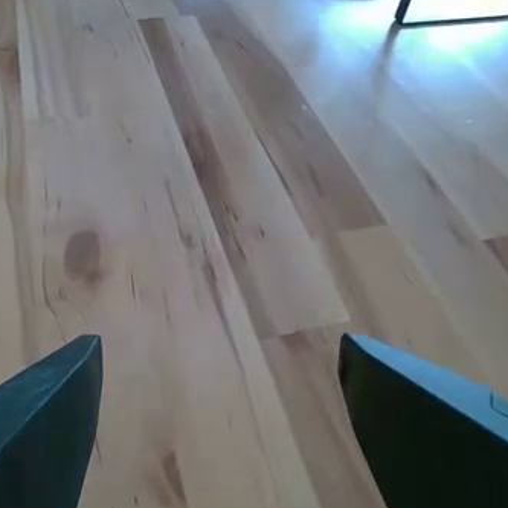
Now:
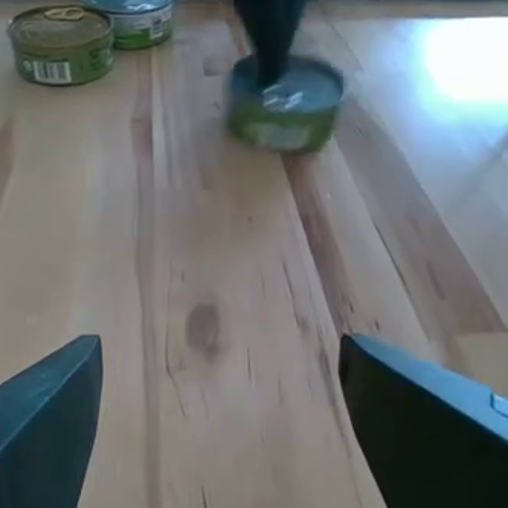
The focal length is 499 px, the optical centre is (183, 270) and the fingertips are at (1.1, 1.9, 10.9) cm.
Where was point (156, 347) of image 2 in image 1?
[32, 279]
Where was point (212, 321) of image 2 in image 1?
[93, 247]
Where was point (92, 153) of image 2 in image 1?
out of view
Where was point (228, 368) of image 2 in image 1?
[110, 292]
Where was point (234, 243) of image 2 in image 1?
[113, 166]
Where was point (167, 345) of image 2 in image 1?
[44, 277]
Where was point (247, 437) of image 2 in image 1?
[135, 361]
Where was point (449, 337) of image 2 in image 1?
[331, 235]
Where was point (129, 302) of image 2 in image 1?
[0, 239]
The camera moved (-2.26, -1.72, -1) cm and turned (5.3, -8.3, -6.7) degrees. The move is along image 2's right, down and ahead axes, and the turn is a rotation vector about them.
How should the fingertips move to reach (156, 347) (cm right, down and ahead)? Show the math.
Match in image 1: (32, 279)
Lens distortion: small
Without the rotation = (32, 279) rotated by (-5.3, 8.3, 6.7) degrees = (105, 311)
Disparity in x = 105 − 156 = -51 px
Pixels from centre = 105 − 183 = -78 px
Depth = (focal length × move right − pixels from centre × move ahead) / disparity = (499 × (-2.26) − (-78) × (-1)) / (-51) = (-1127.74 − 78) / (-51) = -1205.74 / (-51) = 23.6 cm
Right of the camera = (x − centre x) × depth / focal length = (156 − 183) × 23.6 / 499 = -1.3 cm
Down from the camera = (y − centre y) × depth / focal length = (347 − 270) × 23.6 / 499 = 3.6 cm
Offset = (right, down, depth) − fingertips = (-1.3, 3.6, 23.6) − (1.1, 1.9, 10.9) = (-2.4, 1.7, 12.7) cm
If I closed now, would that point be between the fingertips? no
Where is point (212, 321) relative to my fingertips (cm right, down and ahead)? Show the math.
Match in image 1: (93, 247)
Lens distortion: small
Without the rotation = (93, 247) rotated by (-5.3, 8.3, 6.7) degrees = (167, 287)
Disparity in x = 167 − 212 = -45 px
Pixels from centre = 167 − 183 = -16 px
Depth = (focal length × move right − pixels from centre × move ahead) / disparity = (499 × (-2.26) − (-16) × (-1)) / (-45) = (-1127.74 − 16) / (-45) = -1143.74 / (-45) = 25.4 cm
Right of the camera = (x − centre x) × depth / focal length = (212 − 183) × 25.4 / 499 = 1.5 cm
Down from the camera = (y − centre y) × depth / focal length = (321 − 270) × 25.4 / 499 = 2.6 cm
Offset = (right, down, depth) − fingertips = (1.5, 2.6, 25.4) − (1.1, 1.9, 10.9) = (0.4, 0.7, 14.5) cm
If I closed now, would that point be between the fingertips? no
